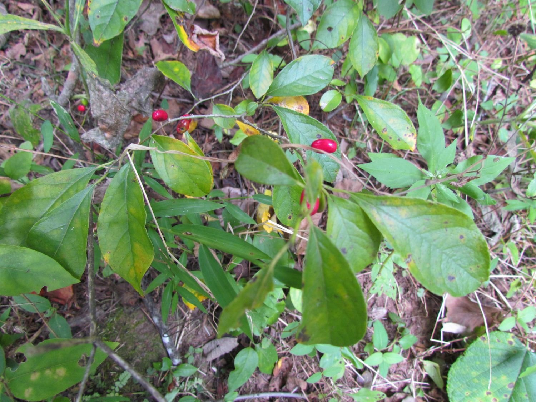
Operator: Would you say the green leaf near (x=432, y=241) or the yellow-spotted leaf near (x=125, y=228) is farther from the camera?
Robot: The yellow-spotted leaf
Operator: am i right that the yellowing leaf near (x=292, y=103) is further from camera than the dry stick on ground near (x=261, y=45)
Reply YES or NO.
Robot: NO
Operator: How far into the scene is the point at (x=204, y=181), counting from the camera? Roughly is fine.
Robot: 25 cm
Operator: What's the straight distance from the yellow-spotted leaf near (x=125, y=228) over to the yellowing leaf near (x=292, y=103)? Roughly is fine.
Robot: 18 cm
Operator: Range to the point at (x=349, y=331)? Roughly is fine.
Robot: 18 cm
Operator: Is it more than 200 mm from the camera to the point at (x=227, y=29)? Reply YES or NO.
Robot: YES
